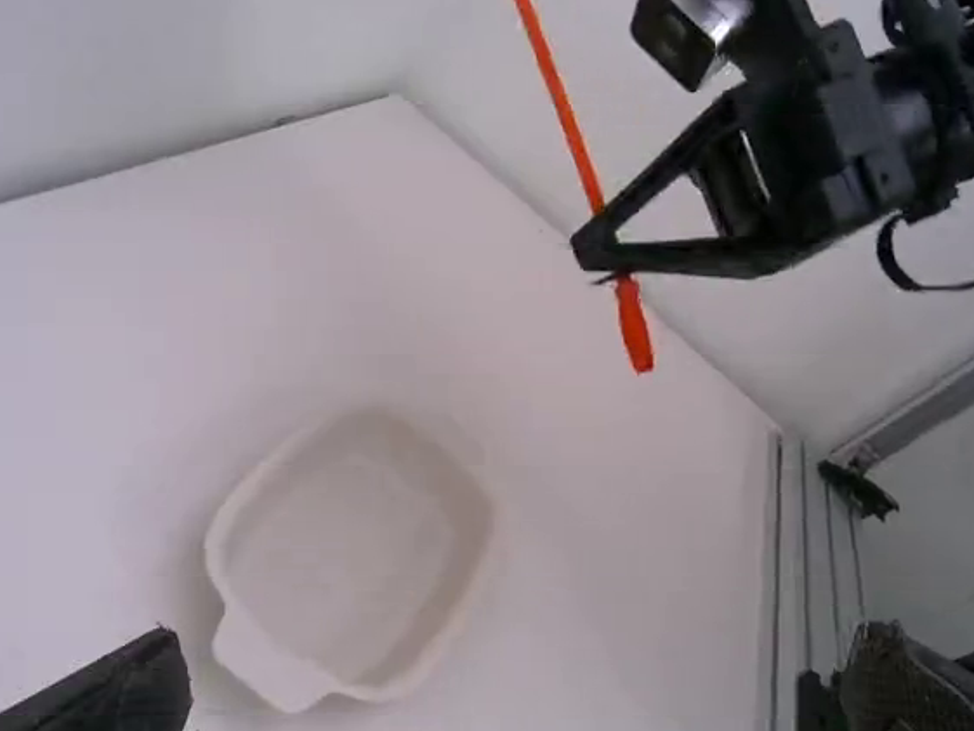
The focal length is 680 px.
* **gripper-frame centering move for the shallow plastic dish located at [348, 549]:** 10.6 centimetres to the left, 19.2 centimetres down
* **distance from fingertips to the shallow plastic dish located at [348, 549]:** 35.4 centimetres
